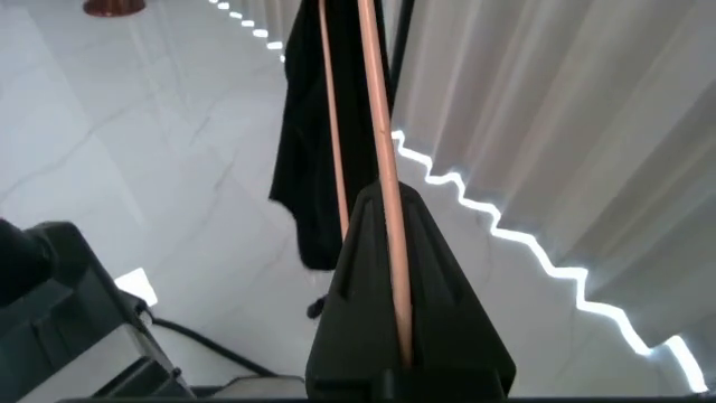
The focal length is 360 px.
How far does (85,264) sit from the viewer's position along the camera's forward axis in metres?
0.454

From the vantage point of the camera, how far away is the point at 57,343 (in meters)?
0.397

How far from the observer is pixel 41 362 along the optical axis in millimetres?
385

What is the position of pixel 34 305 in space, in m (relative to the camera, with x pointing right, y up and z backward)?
(-0.379, -0.122, -0.416)

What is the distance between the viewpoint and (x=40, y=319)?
1.350 feet

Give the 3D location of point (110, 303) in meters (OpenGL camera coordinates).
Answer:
(-0.296, -0.124, -0.428)

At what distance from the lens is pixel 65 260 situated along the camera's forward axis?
17.41 inches

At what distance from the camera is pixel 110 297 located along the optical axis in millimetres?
433

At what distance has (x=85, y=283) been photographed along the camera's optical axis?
0.440 metres

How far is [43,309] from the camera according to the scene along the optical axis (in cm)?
41.6

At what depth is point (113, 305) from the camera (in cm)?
42.8
